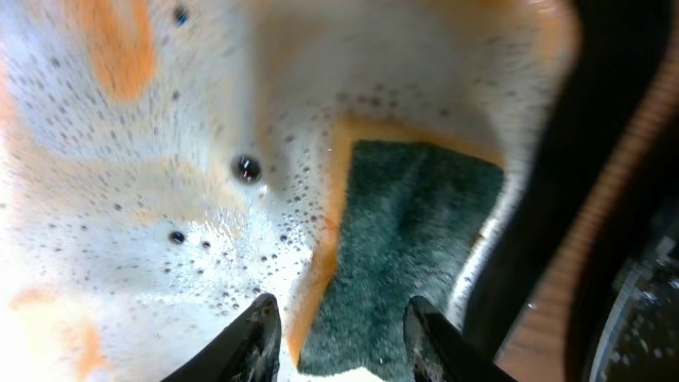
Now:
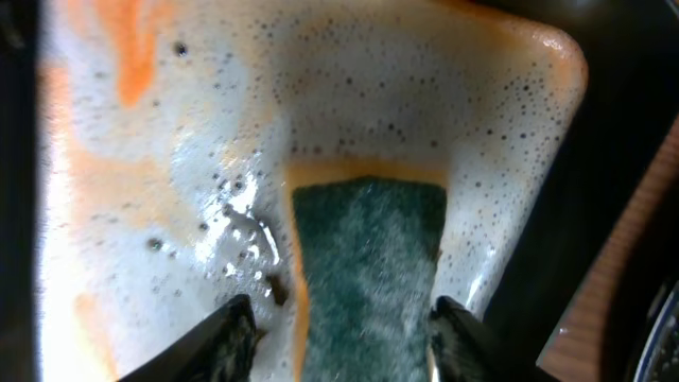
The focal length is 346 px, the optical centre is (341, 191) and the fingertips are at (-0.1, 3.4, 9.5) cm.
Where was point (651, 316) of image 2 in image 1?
[615, 290]
